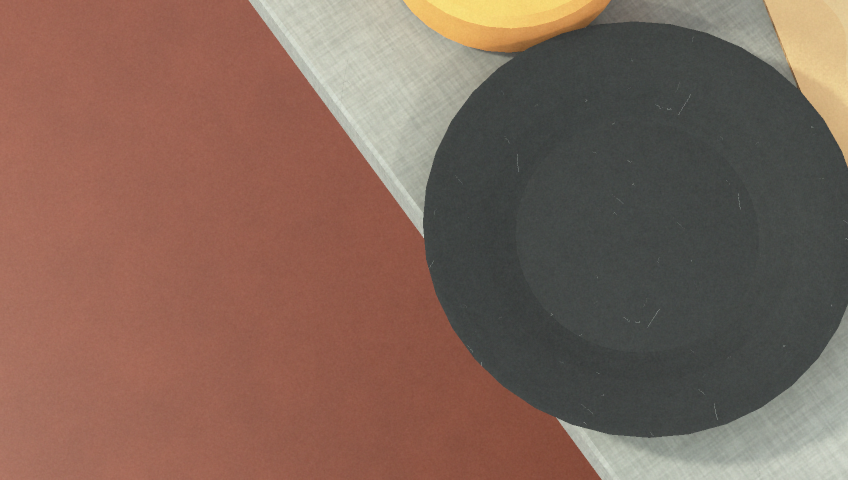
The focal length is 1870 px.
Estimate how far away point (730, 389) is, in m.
0.787
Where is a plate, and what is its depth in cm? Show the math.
Location: (640, 229)
Edges: (635, 21), (635, 436)
Span in the image = 436 - 21 = 415 px
True span: about 18.8 cm
Depth = focal length * true span / span in the image = 1870 * 18.8 / 415 = 84.7 cm
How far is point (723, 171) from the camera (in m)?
0.830
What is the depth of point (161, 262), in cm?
168.5
